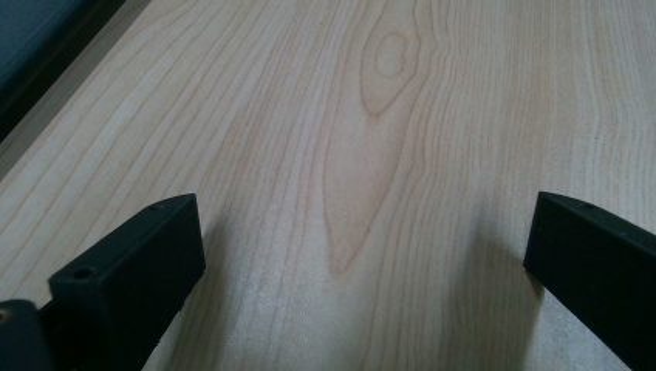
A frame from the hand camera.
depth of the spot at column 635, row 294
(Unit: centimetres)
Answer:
6.9 centimetres
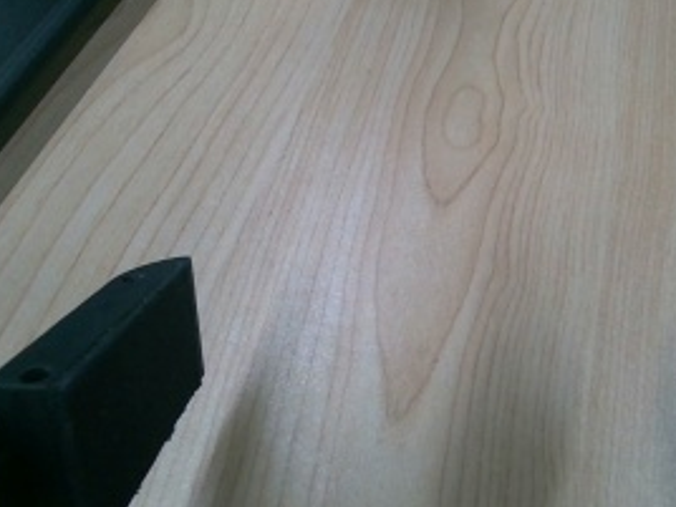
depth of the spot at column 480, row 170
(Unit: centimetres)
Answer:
18.8 centimetres
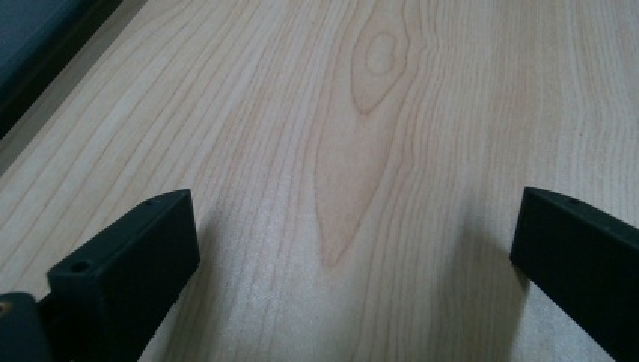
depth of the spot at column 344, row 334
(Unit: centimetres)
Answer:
12.4 centimetres
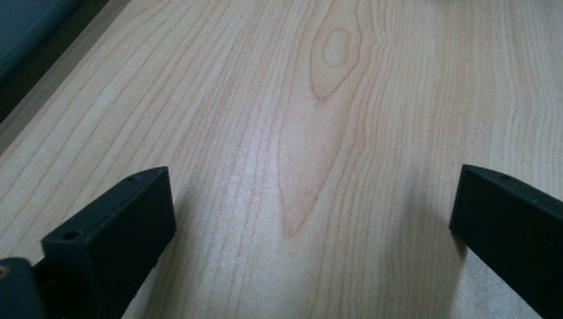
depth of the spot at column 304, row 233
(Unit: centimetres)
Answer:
13.5 centimetres
